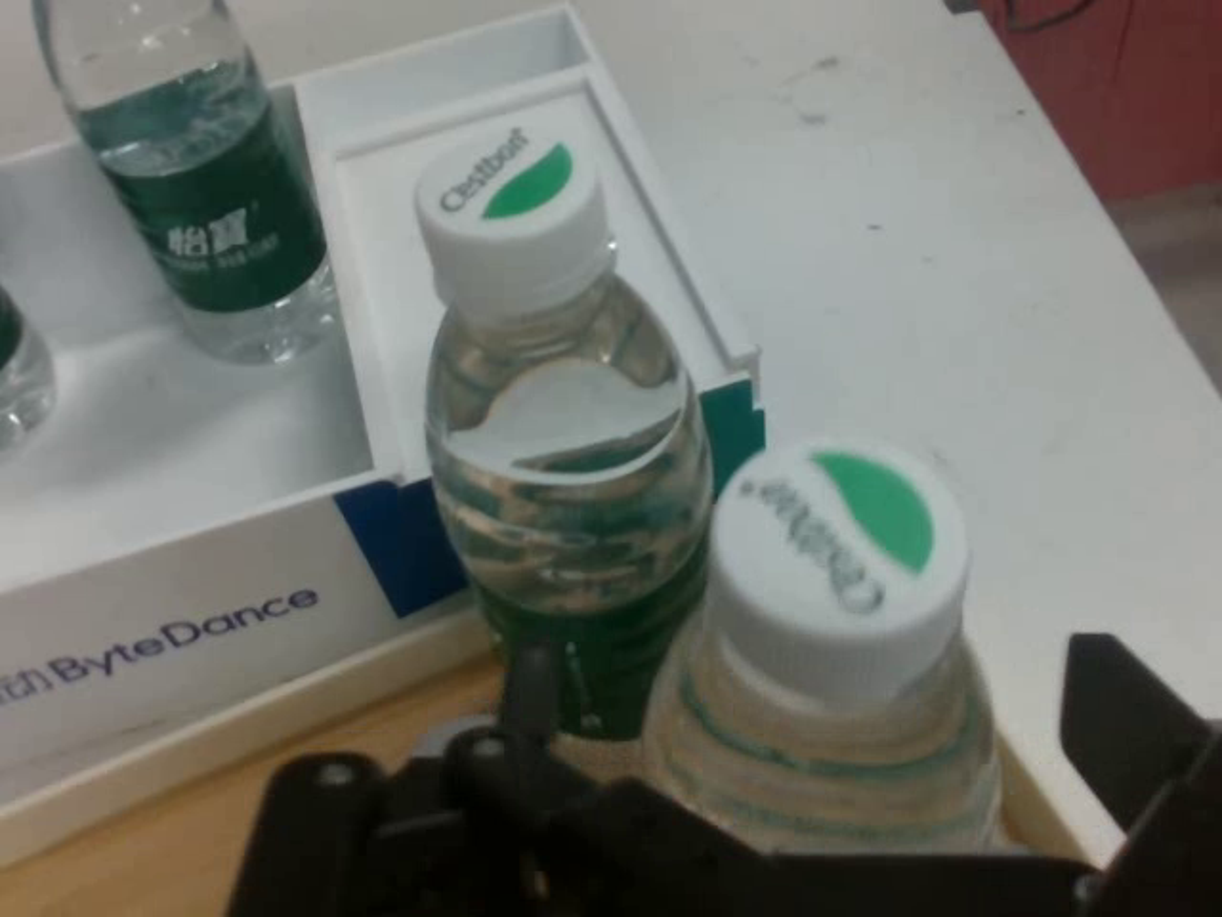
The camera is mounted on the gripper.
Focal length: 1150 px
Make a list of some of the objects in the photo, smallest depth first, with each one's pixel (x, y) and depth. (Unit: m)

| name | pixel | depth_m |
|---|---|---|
| clear plastic water bottle | [568, 447] | 0.220 |
| white box | [205, 562] | 0.306 |
| clear plastic water bottle | [168, 98] | 0.355 |
| clear plastic water bottle | [27, 381] | 0.431 |

